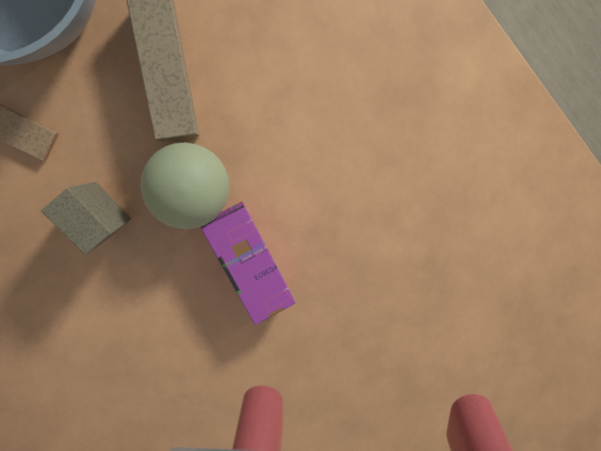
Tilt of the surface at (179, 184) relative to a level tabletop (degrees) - 7 deg
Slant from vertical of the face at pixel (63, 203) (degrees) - 90 deg
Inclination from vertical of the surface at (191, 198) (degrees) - 74 deg
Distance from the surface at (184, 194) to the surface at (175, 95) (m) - 0.075 metres
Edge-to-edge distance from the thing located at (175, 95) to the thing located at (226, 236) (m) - 0.065 metres
